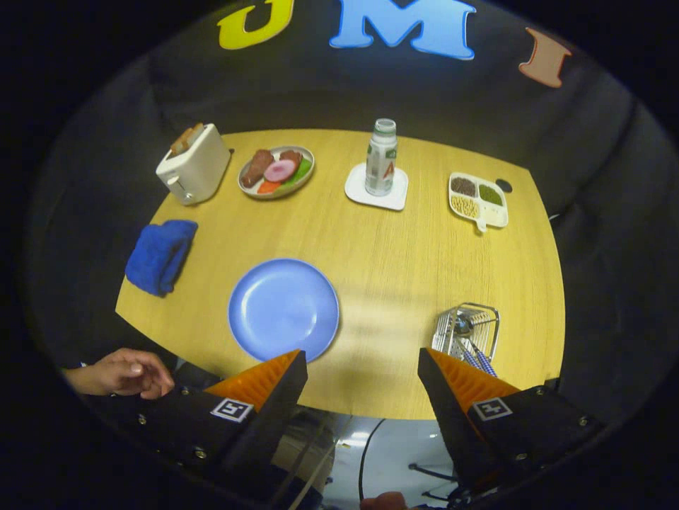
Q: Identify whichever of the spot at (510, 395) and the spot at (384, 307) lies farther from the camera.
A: the spot at (384, 307)
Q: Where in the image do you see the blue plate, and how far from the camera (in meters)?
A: (283, 308), 0.390 m
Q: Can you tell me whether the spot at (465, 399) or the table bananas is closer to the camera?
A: I can't spot any table bananas.
